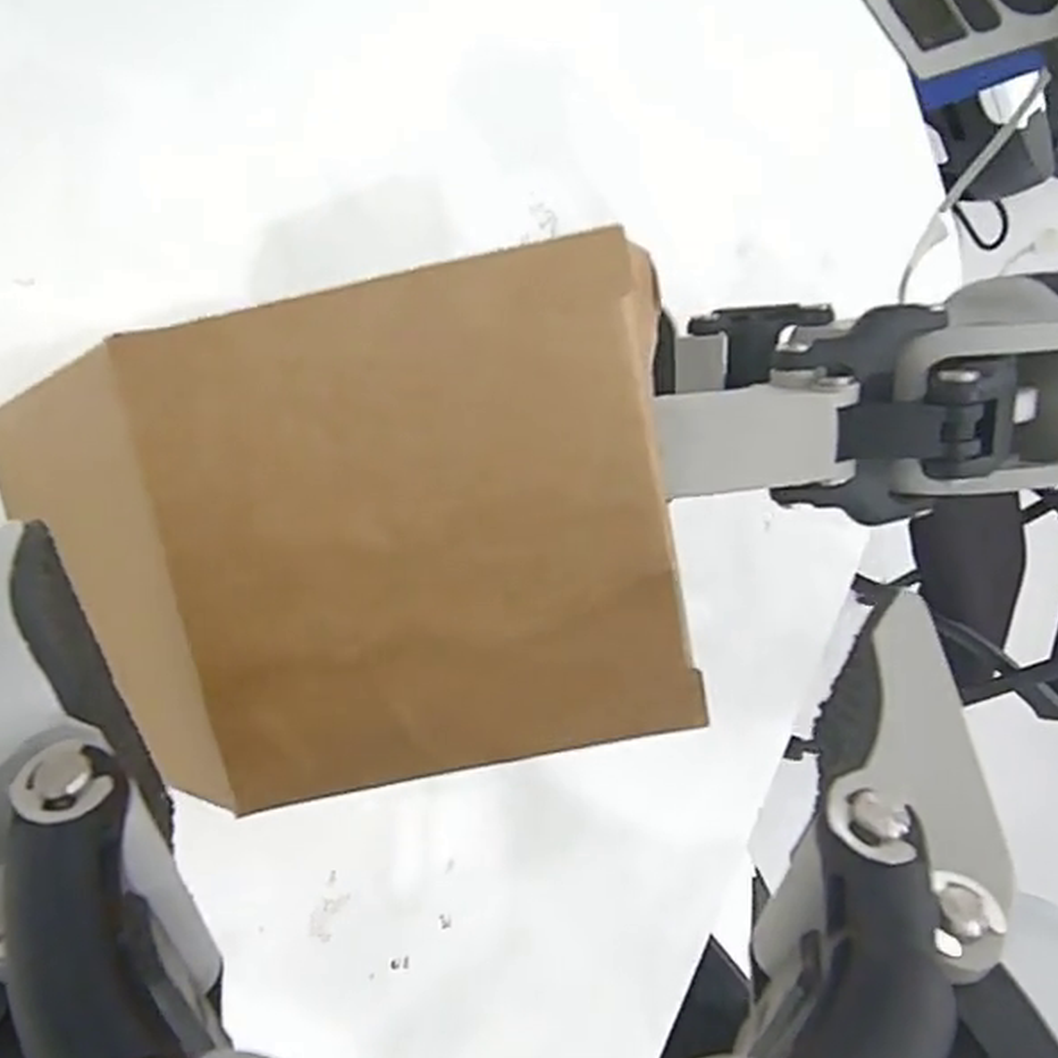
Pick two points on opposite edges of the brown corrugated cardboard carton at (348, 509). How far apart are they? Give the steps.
Physical size ≈ 7.8 cm
Edge pixels: (308, 298), (400, 780)
Apparent size = √((400 - 308)² + (780 - 298)²) = 491 px
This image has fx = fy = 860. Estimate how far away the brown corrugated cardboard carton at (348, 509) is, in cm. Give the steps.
Distance from the camera = focal length × physical size / apparent size = 860 × 7.8 / 491 = 13.7 cm
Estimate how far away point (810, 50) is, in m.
0.467
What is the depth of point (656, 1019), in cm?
35.9
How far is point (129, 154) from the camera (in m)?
0.211
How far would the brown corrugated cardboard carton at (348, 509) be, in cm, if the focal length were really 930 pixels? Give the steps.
Distance from the camera = focal length × physical size / apparent size = 930 × 7.8 / 491 = 14.8 cm
